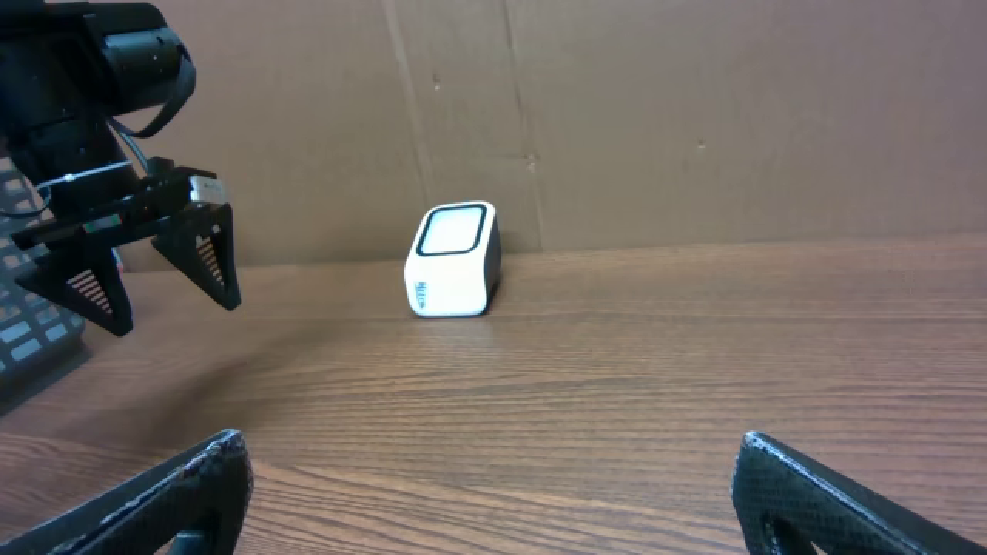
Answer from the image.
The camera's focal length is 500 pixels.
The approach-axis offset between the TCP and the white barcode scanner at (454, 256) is 41.3 cm.
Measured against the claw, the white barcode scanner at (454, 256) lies left.
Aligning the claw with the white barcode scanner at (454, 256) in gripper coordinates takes 3.9 cm left and 12.9 cm down.
